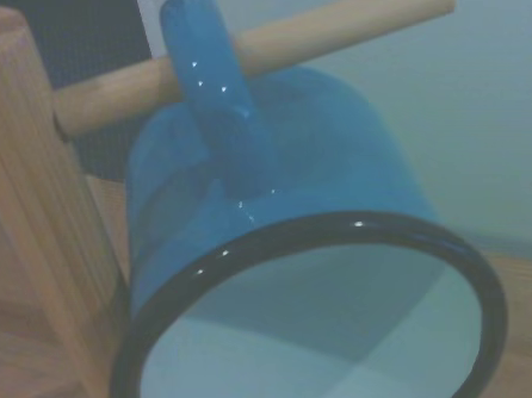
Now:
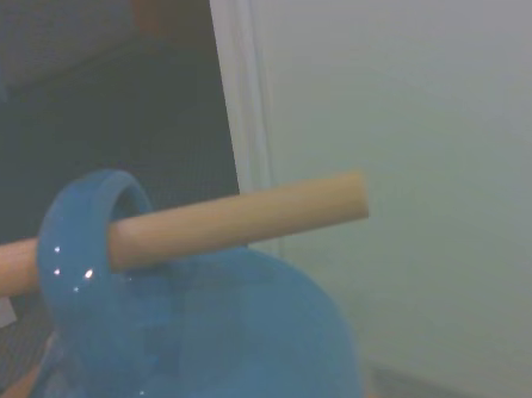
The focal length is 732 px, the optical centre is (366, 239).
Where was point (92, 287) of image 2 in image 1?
[231, 97]
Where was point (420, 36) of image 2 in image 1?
out of view
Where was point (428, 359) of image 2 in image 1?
hidden
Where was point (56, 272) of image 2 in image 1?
[199, 83]
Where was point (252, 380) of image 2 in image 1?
[359, 173]
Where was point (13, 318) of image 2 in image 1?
out of view
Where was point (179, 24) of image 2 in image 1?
out of view
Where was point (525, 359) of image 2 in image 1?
[450, 175]
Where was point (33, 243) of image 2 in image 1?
[154, 63]
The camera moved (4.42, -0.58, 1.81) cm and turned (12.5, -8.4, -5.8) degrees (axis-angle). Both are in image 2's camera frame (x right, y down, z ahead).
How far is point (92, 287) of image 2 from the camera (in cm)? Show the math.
In image 1: (231, 97)
Lens distortion: small
Corrected for the turn = (231, 97) rotated by (-12.5, 8.4, 5.8) degrees = (348, 252)
Shift in x = 348 − 92 = 256 px
Pixels from centre = 348 − 366 = -18 px
Depth = (focal length × move right − pixels from centre × move ahead) ÷ shift = (732 × 4.42 − (-18) × 1.81) ÷ 256 = (3235.44 − (-32.58)) ÷ 256 = 3268.02 ÷ 256 = 12.8 cm
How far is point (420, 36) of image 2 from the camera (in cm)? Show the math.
In image 1: out of view, so can't triangulate
Estimated depth ≈ 67.2 cm
